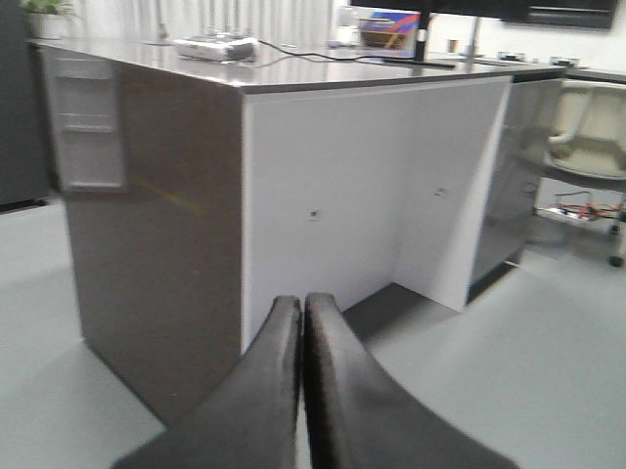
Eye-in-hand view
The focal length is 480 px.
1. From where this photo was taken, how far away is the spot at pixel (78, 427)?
124 centimetres
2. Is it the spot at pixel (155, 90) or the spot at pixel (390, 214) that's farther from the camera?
the spot at pixel (390, 214)
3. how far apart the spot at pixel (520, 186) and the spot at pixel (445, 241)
42 centimetres
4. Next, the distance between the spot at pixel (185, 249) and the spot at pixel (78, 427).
61 centimetres
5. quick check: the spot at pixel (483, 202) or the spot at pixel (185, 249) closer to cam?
the spot at pixel (185, 249)
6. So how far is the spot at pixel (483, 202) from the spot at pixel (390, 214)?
33 centimetres
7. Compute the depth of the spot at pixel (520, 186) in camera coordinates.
197 centimetres
